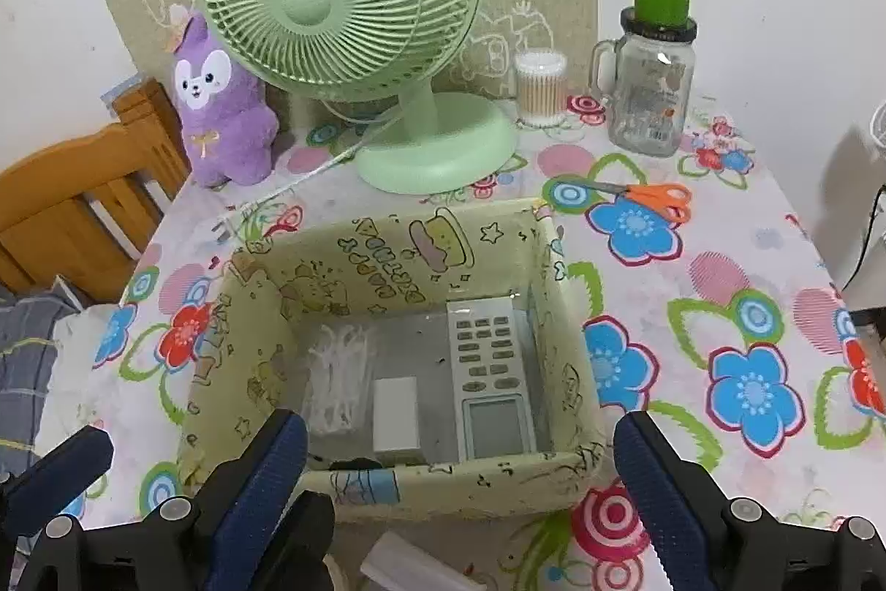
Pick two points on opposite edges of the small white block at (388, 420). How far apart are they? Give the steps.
True size ≈ 2.5 cm
Edge pixels: (372, 422), (417, 418)
Apparent size = √((417 - 372)² + (422 - 418)²) = 45 px
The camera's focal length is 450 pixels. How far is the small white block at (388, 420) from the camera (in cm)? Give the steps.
Depth = focal length · true size / apparent size = 450 · 2.5 / 45 = 25.0 cm
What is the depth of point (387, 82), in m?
0.317
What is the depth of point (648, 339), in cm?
29.5
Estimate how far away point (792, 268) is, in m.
0.311
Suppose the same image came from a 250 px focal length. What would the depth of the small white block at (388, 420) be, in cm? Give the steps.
Depth = focal length · true size / apparent size = 250 · 2.5 / 45 = 13.9 cm
